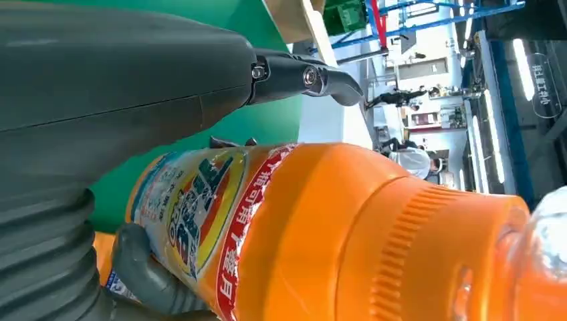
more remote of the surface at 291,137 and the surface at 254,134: The surface at 291,137.
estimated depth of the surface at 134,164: 384 millimeters.
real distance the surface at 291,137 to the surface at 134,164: 550 millimeters.
